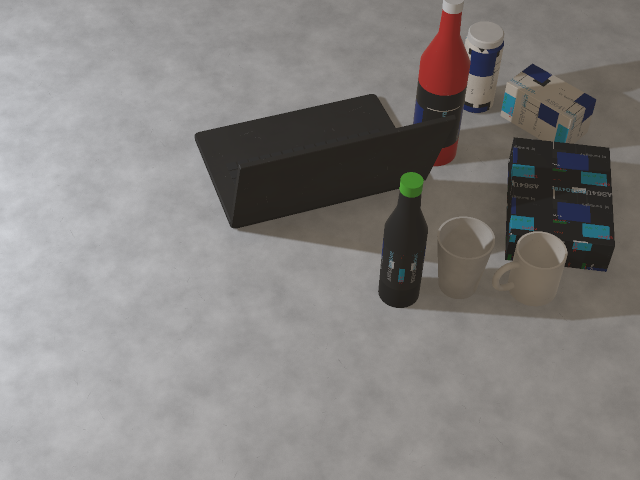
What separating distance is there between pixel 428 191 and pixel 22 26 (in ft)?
2.70

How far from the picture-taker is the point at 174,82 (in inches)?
74.49

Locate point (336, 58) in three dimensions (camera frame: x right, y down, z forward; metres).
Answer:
(0.029, -0.324, 1.945)

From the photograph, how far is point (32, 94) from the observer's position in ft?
6.11

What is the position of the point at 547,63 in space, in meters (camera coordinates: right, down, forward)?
(0.407, -0.316, 1.949)

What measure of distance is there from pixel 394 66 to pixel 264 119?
27.6 centimetres

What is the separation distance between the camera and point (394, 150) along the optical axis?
1.58 meters

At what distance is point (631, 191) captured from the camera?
1738mm

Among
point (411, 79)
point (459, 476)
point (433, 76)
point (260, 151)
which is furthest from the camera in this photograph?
point (411, 79)

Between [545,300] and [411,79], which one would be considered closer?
[545,300]

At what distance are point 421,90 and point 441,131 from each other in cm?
12.3

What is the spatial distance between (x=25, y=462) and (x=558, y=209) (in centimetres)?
83.8

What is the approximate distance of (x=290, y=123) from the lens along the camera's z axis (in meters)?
1.81

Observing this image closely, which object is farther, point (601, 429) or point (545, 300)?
point (545, 300)

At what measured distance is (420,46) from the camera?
1.97m

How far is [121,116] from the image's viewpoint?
6.006 ft

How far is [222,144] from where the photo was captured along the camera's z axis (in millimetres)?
1773
